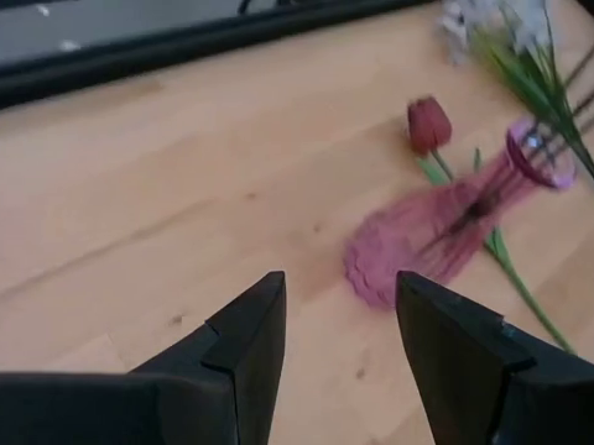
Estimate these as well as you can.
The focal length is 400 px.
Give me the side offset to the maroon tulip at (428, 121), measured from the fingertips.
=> Probably 96 mm right.
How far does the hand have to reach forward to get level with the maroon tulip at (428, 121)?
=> 258 mm along the approach axis.
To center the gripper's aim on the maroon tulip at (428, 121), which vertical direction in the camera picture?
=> Shift up, then it points at the maroon tulip at (428, 121).
